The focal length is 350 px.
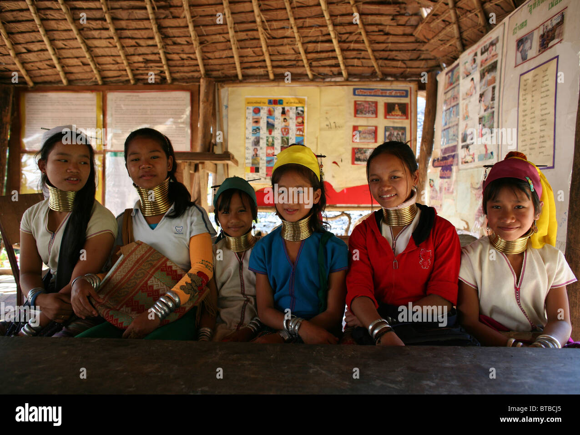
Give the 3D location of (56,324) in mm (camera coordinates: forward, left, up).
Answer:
(1773, 1180, -539)

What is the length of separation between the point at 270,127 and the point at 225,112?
71cm

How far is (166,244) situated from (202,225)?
23 centimetres

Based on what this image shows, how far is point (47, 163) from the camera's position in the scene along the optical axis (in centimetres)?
191

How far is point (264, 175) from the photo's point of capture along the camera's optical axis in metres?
5.17

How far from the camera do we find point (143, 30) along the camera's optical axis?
4531 millimetres

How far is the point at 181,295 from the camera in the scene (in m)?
1.71

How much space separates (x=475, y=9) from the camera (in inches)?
135

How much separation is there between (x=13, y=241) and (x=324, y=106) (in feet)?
13.0

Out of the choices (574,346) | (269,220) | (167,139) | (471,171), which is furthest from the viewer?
(269,220)

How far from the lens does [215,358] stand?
1100 millimetres

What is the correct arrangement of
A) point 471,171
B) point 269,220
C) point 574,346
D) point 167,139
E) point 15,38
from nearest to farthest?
1. point 574,346
2. point 167,139
3. point 471,171
4. point 15,38
5. point 269,220

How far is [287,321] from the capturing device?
1714 mm

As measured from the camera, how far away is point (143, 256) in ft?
5.98

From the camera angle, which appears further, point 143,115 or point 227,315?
point 143,115

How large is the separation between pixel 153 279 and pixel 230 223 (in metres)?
0.54

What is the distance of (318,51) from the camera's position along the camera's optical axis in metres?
4.71

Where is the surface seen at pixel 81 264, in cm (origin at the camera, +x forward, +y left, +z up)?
(185, 110, -25)

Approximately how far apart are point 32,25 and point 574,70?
230 inches

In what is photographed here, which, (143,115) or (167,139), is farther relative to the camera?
(143,115)

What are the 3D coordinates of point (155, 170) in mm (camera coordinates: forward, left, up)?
(1948, 745, 260)

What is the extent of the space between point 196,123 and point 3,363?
4.51 metres

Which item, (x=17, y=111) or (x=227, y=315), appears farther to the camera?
(x=17, y=111)
